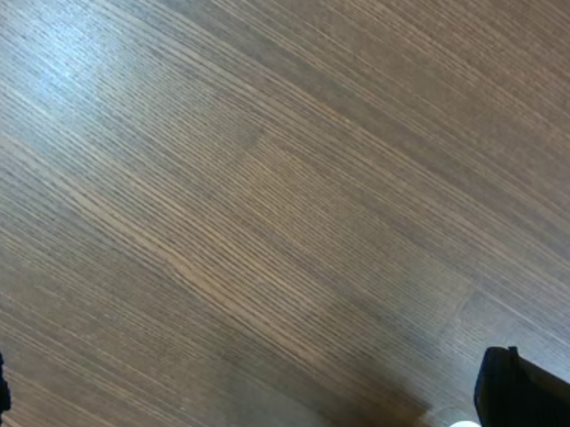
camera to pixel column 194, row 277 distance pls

28.7 centimetres

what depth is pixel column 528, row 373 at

8.4 centimetres

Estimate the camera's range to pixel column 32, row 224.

26.9 centimetres

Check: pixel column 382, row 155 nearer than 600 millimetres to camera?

yes

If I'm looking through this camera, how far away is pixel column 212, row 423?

29.4 centimetres

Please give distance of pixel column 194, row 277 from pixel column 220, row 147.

7.8 centimetres

